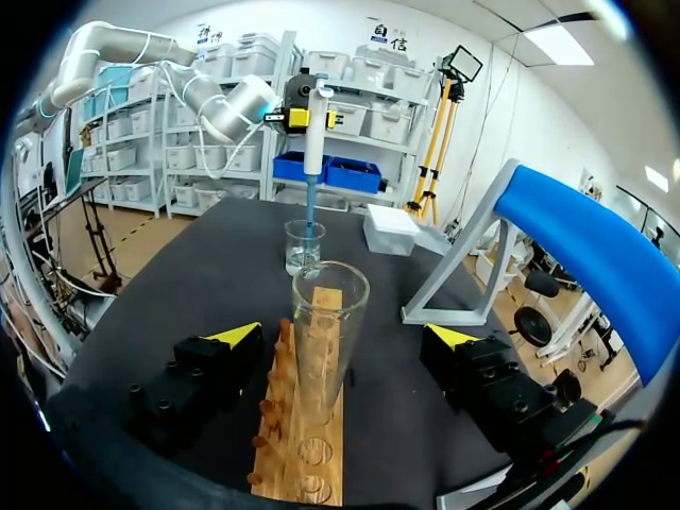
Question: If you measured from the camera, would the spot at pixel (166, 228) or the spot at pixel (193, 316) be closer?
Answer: The spot at pixel (193, 316)

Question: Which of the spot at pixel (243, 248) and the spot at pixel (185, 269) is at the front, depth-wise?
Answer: The spot at pixel (185, 269)

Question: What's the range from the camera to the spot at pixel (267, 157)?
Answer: 162.3 centimetres

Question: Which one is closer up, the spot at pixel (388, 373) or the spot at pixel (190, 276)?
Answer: The spot at pixel (388, 373)

